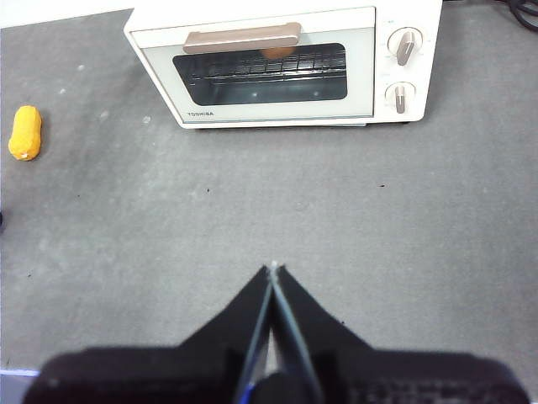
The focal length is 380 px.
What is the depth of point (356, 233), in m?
0.481
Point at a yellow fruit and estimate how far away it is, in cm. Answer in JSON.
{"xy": [25, 132], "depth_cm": 65.8}
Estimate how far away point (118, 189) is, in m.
0.594
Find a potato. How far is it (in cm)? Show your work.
Location: (276, 51)
Edge pixels: (263, 54), (293, 51)
Size in the image = √((293 − 263)² + (54 − 51)²) = 30 px
Physical size ≈ 3.8 cm
Depth = focal length × physical size / size in the image = 380 × 3.8 / 30 = 48.1 cm
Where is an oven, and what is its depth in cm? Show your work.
Location: (369, 76)
Edge pixels: (143, 64), (432, 64)
Size in the image = 432 − 143 = 289 px
Physical size ≈ 36.2 cm
Depth = focal length × physical size / size in the image = 380 × 36.2 / 289 = 47.6 cm
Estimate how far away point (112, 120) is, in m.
0.683
